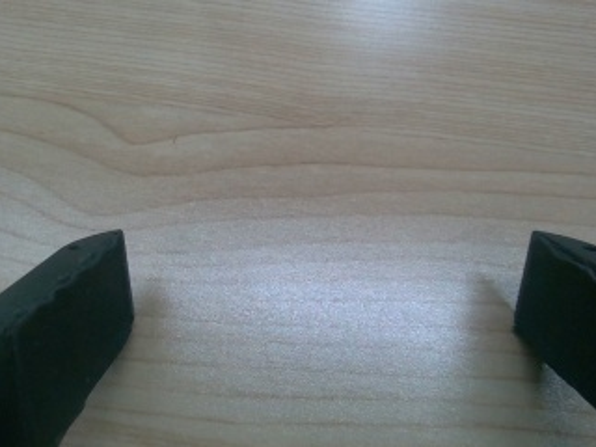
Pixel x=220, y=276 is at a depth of 10 centimeters.
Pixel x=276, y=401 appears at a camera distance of 9 centimeters.
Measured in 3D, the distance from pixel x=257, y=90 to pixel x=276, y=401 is 9 centimeters.
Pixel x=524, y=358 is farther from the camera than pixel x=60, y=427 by 3 centimeters.
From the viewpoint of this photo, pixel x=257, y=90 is 13 centimeters away.
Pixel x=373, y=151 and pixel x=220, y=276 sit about 6 centimeters from each other.
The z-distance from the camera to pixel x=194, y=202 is 11 centimeters.
